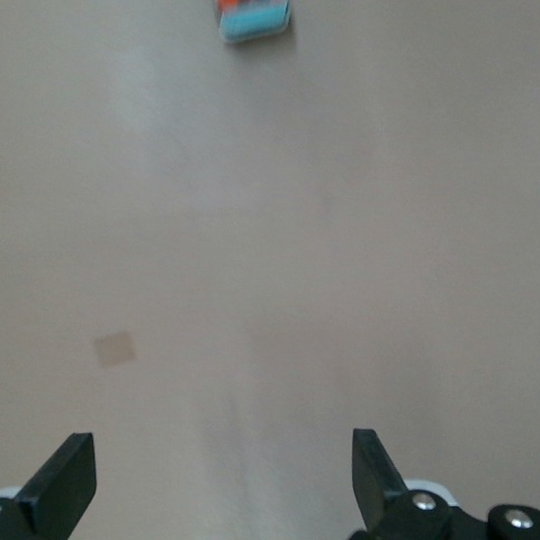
Q1. Is the bus near (x=254, y=19) less than 20 cm from where the fingers end? Return a boolean.
A1. False

